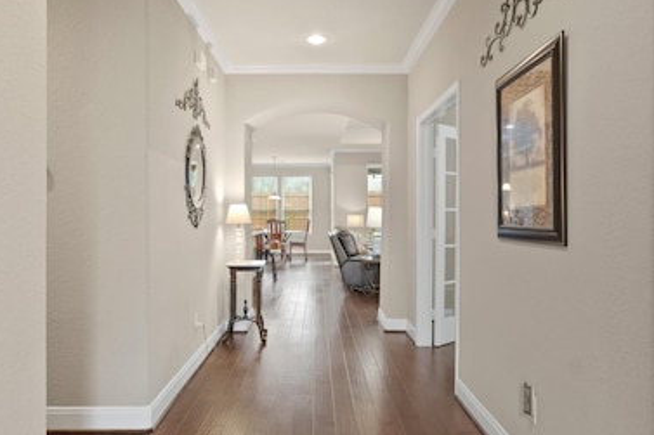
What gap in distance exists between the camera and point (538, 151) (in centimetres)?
226

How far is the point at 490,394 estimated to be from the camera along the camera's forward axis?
2.88 meters

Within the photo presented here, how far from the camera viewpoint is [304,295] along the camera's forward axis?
319 inches

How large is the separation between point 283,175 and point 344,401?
1164cm

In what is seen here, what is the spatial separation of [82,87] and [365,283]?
6.07 metres

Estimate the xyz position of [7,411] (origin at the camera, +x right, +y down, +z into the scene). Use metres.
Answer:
(-0.97, 0.59, 1.61)

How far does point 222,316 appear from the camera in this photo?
5.33m

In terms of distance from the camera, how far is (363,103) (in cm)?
555

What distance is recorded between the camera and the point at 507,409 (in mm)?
2621

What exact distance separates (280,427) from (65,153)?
76.8 inches

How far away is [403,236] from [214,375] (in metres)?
2.45

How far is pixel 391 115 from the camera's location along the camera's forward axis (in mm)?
5528

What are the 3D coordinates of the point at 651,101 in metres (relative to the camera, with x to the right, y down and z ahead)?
(0.92, -0.33, 1.54)

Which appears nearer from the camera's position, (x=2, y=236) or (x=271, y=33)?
(x=2, y=236)

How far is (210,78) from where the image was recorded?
473 cm

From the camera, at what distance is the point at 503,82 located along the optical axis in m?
2.64

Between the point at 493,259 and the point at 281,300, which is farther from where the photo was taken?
the point at 281,300

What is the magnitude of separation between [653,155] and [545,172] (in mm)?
662

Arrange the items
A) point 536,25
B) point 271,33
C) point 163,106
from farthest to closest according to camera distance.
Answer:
point 271,33, point 163,106, point 536,25

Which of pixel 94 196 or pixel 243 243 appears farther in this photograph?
pixel 243 243

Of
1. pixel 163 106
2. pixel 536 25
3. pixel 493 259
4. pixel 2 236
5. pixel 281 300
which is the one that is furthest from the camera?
pixel 281 300

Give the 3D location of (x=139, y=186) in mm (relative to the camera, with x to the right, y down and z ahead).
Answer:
(-1046, -171, 2999)

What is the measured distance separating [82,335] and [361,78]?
370 centimetres
